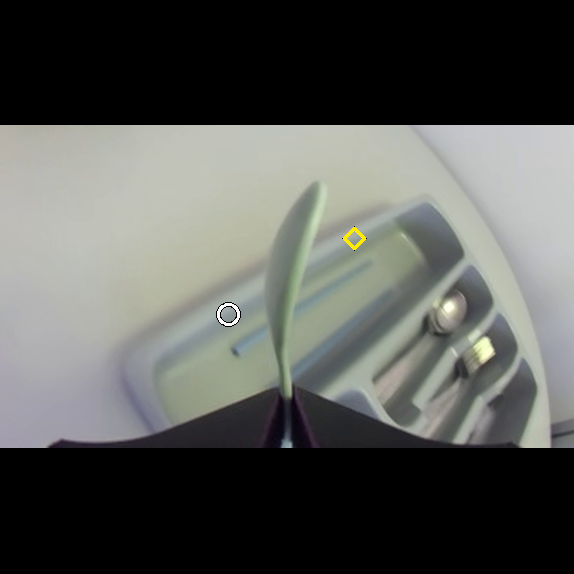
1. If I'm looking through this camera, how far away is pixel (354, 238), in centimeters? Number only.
27.1
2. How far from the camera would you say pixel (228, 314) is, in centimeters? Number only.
20.2
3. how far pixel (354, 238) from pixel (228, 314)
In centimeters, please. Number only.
12.7
